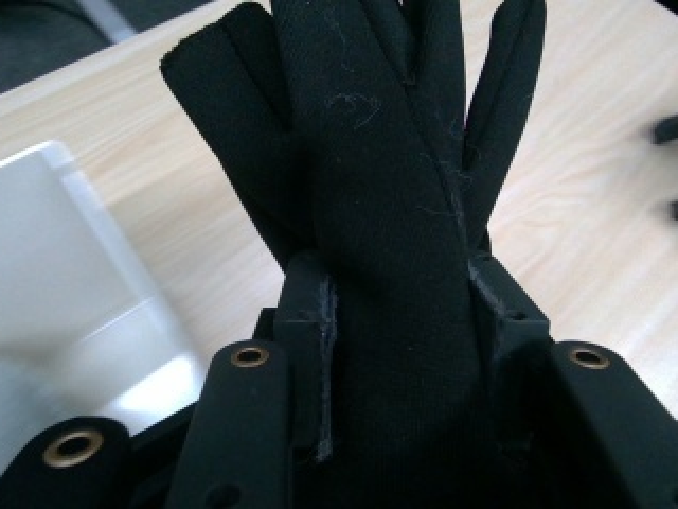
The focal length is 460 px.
Q1. Distance of the surface at column 270, row 113 relative to the glove at column 378, row 213? Roughly is fine. Tell me briefly.
A1. About 3cm.

Q2. If I'm looking through this camera, how far away is the surface at column 594, row 440? Roughly is fine. Answer in a sentence.
A2. It's roughly 5cm from the lens.

Q3. Determine the distance from the surface at column 594, row 440 to the surface at column 56, row 58. Roughly is fine. Tell me briefly.
A3. Best guess: 159cm.

Q4. i need the depth for the surface at column 270, row 113
Roughly is fine. Tell me briefly.
A4. 10cm.

Q5. For the glove at column 378, row 213 and the surface at column 56, row 58, whose distance to the camera is larger? Tell me briefly.
A5. The surface at column 56, row 58.

Q6. what depth is the surface at column 348, row 145 at
Roughly is fine. Tell me briefly.
A6. 9cm.

Q7. depth from camera for the surface at column 643, row 312
Roughly is fine. Tell me briefly.
A7. Close to 33cm.

